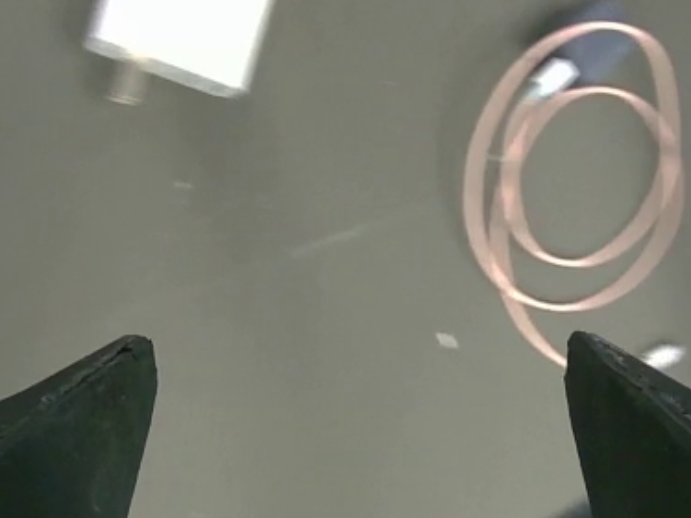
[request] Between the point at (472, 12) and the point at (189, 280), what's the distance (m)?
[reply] ~0.176 m
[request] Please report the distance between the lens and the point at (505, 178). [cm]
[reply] ~34.7 cm
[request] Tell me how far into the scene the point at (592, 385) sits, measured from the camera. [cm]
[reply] ~13.0 cm
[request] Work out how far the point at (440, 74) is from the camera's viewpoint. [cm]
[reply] ~32.8 cm
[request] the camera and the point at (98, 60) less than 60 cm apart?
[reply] yes
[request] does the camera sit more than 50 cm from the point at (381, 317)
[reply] no
